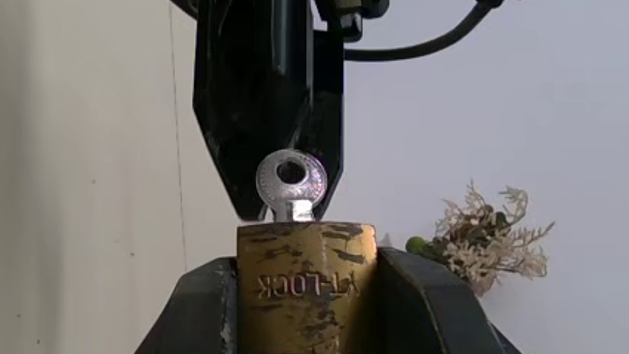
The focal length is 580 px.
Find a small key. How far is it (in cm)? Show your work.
Position in the image: (290, 175)
Edge pixels: (256, 185), (326, 185)
Size in the image = 326 - 256 = 70 px
Physical size ~ 1.3 cm
Depth = focal length * physical size / size in the image = 580 * 1.3 / 70 = 10.8 cm
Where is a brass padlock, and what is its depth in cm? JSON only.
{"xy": [307, 271], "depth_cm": 9.4}
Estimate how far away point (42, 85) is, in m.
0.281
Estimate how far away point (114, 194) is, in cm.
32.5
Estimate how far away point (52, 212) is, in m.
0.258
